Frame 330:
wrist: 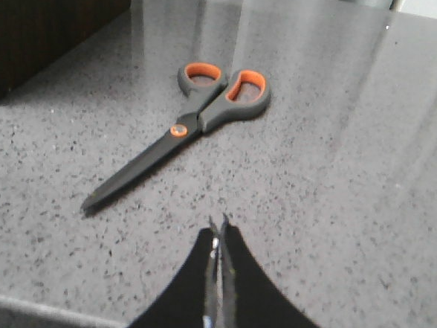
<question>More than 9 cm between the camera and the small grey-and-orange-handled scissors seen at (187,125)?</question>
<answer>Yes.</answer>
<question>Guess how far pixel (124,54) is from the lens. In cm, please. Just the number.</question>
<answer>31.6</answer>
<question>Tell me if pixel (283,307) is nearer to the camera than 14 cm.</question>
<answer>Yes.</answer>
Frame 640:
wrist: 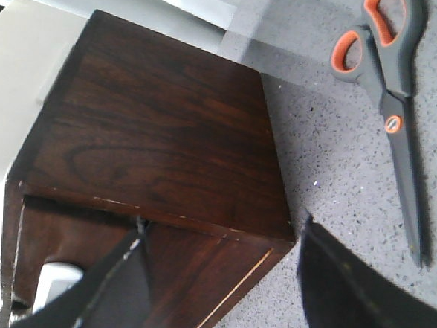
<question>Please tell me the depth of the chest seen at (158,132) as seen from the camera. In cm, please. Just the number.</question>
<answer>30.1</answer>
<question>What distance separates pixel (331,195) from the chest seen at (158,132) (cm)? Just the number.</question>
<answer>14.5</answer>
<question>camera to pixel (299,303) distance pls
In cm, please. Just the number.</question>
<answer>25.7</answer>
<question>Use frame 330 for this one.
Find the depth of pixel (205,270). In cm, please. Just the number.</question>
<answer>8.7</answer>
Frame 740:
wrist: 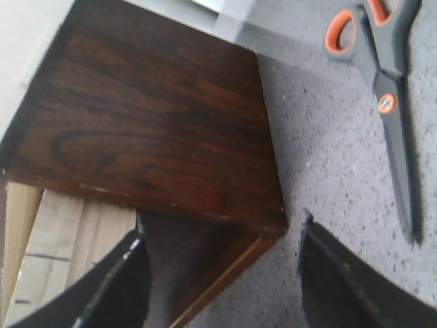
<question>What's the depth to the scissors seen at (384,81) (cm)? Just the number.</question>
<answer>20.4</answer>
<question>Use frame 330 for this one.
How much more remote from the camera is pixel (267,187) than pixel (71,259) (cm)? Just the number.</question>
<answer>5.1</answer>
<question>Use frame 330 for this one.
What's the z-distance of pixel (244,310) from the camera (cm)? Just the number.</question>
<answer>7.1</answer>
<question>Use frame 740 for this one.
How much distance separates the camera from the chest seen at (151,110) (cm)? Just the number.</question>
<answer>30.0</answer>
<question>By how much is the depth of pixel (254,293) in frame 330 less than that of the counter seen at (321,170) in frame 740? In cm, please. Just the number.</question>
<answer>17.7</answer>
